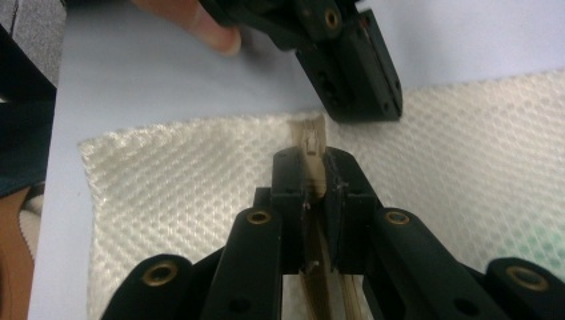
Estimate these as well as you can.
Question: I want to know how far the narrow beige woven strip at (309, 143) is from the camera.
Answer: Looking through the camera, the narrow beige woven strip at (309, 143) is about 10 centimeters away.

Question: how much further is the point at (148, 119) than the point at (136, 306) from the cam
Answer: Compared with the point at (136, 306), the point at (148, 119) is farther from the lens by 8 centimeters.

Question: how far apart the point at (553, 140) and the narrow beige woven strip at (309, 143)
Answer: Straight-line distance, the point at (553, 140) to the narrow beige woven strip at (309, 143): 10 centimeters.

